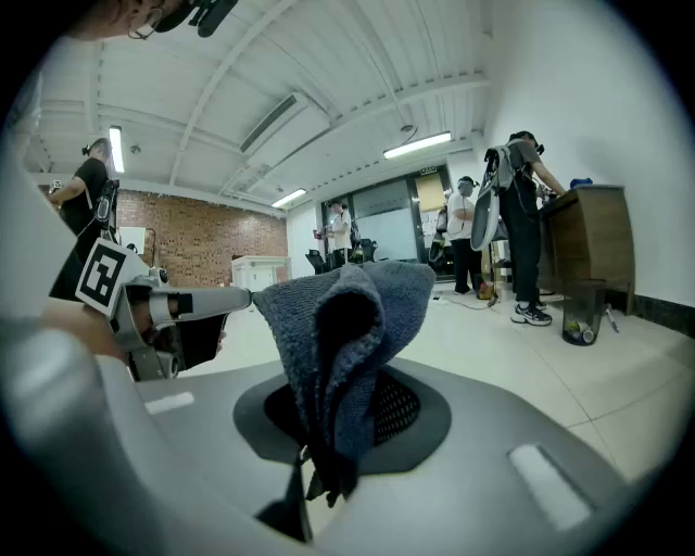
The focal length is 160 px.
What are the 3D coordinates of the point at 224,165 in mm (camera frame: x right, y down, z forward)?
(-2507, -2166, 2488)

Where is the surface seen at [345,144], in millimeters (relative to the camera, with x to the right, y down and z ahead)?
(-54, -2488, 2722)

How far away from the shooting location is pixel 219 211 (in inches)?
131.72

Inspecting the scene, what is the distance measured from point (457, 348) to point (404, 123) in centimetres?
340.0

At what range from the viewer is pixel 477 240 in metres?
1.028

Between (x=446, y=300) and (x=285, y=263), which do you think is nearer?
(x=446, y=300)

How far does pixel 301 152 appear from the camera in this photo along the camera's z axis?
251.2 centimetres

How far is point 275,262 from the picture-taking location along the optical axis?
2332mm

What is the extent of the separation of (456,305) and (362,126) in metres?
3.086

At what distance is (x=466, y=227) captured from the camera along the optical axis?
1654 millimetres

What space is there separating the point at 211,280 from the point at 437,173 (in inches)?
220.71

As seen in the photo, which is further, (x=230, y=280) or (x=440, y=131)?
(x=230, y=280)

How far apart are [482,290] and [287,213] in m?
5.405

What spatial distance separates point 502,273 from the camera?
2.120 m

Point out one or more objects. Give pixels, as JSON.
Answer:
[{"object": "folded cloth", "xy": [341, 337]}]

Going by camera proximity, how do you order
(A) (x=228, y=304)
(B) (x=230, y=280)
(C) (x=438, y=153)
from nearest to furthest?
(A) (x=228, y=304) → (C) (x=438, y=153) → (B) (x=230, y=280)

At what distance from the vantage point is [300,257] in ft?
15.595

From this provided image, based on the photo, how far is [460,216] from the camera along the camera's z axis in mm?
1679
